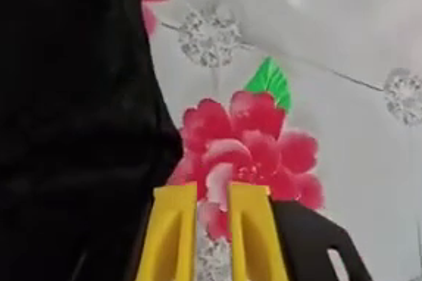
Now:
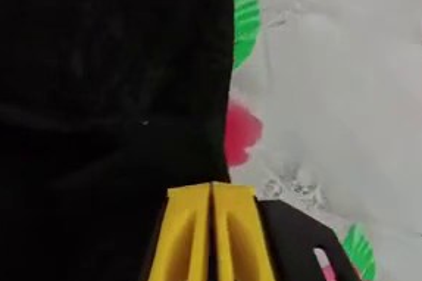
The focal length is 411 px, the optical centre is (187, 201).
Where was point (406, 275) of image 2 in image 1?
[322, 109]
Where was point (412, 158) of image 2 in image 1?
[330, 8]
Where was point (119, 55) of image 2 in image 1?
out of view
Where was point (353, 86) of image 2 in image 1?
out of view
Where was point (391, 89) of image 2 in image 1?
out of view
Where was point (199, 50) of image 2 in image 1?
out of view
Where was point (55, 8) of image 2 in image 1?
out of view
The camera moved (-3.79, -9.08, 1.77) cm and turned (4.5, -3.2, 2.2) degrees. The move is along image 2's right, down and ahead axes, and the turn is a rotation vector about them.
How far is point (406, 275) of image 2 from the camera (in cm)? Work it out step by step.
Same point in image 1: (322, 109)
Lens distortion: too large to triangulate
Estimated depth ≈ 23.9 cm
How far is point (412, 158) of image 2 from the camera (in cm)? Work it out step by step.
Same point in image 1: (330, 8)
Lens distortion: too large to triangulate
Estimated depth ≈ 24.9 cm
